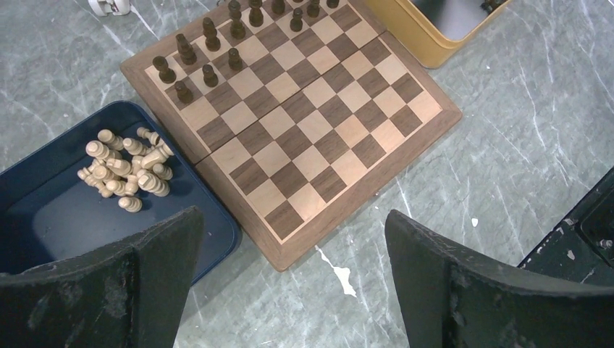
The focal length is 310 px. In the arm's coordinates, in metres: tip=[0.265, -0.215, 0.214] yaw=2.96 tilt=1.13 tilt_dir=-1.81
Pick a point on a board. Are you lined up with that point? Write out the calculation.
Board: at (314, 122)
Spot straight below the gripper: (278, 234)
Offset right in the image ~ 0.036 m
Offset up in the image ~ 0.124 m
Image right, in the arm's axes = (cos(yaw), sin(yaw)) = (cos(2.96), sin(2.96)) = (-0.984, 0.181)
Image up, in the arm's axes = (-sin(yaw), cos(yaw)) = (-0.181, -0.984)
Move = offset right * image right + offset up * image up = 0.036 * (-0.984, 0.181) + 0.124 * (-0.181, -0.984) = (-0.058, -0.116) m
Target = tip + move = (0.265, -0.215) + (-0.058, -0.116) = (0.207, -0.331) m
Length of the move = sqrt((-0.058)**2 + (-0.116)**2) = 0.130 m
Lined up (within 0.02 m)? 0.130 >= 0.02, so no
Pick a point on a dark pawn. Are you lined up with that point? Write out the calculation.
Dark pawn: at (167, 75)
Spot straight below the gripper: (278, 234)
Offset right in the image ~ -0.126 m
Offset up in the image ~ 0.164 m
Image right, in the arm's axes = (cos(yaw), sin(yaw)) = (cos(2.96), sin(2.96)) = (-0.984, 0.181)
Image up, in the arm's axes = (-sin(yaw), cos(yaw)) = (-0.181, -0.984)
Move = offset right * image right + offset up * image up = -0.126 * (-0.984, 0.181) + 0.164 * (-0.181, -0.984) = (0.094, -0.184) m
Target = tip + move = (0.265, -0.215) + (0.094, -0.184) = (0.359, -0.399) m
Length of the move = sqrt(0.094**2 + (-0.184)**2) = 0.207 m
Lined up (within 0.02 m)? 0.207 >= 0.02, so no
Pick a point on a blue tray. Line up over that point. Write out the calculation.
Blue tray: at (60, 221)
Spot straight below the gripper: (278, 234)
Offset right in the image ~ -0.226 m
Offset up in the image ~ 0.008 m
Image right, in the arm's axes = (cos(yaw), sin(yaw)) = (cos(2.96), sin(2.96)) = (-0.984, 0.181)
Image up, in the arm's axes = (-sin(yaw), cos(yaw)) = (-0.181, -0.984)
Move = offset right * image right + offset up * image up = -0.226 * (-0.984, 0.181) + 0.008 * (-0.181, -0.984) = (0.221, -0.049) m
Target = tip + move = (0.265, -0.215) + (0.221, -0.049) = (0.486, -0.264) m
Length of the move = sqrt(0.221**2 + (-0.049)**2) = 0.226 m
Lined up before the move (within 0.02 m)? 0.226 >= 0.02, so no
